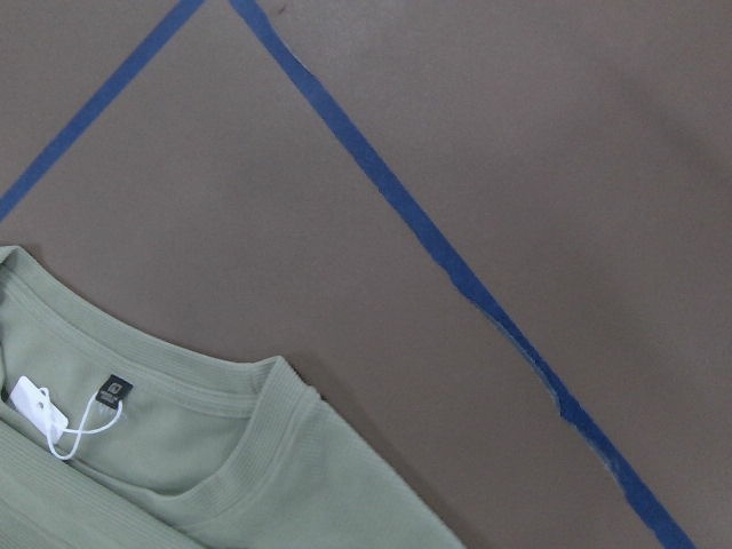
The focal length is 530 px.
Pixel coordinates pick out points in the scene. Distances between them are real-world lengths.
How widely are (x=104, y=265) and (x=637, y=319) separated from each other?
254 mm

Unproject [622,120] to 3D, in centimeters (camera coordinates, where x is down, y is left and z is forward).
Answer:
(-6.2, -10.3, 21.4)

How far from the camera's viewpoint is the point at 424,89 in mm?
233

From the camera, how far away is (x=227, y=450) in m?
0.259

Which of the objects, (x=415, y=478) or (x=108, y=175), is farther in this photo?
(x=108, y=175)

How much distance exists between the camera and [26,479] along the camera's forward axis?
28.9 centimetres

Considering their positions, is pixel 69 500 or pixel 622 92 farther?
pixel 69 500

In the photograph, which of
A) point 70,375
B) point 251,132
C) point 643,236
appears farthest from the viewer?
point 70,375

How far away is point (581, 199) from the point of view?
21.8 centimetres

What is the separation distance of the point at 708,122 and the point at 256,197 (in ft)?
0.636

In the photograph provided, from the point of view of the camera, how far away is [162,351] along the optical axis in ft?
0.876

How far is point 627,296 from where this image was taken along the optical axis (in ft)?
0.703

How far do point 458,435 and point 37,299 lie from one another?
9.02 inches

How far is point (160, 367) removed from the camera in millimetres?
268

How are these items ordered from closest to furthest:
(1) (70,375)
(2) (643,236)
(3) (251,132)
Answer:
(2) (643,236) < (3) (251,132) < (1) (70,375)

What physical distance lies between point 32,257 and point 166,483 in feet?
0.452

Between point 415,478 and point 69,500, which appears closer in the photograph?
point 415,478

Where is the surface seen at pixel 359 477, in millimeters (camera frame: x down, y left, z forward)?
(94, 4, 244)

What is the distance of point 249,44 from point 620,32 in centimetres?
16.4

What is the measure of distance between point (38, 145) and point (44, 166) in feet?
0.039

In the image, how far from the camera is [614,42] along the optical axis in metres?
0.214

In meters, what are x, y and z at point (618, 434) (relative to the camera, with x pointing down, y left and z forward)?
(0.066, -0.103, 0.216)

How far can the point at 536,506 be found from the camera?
22.5 cm
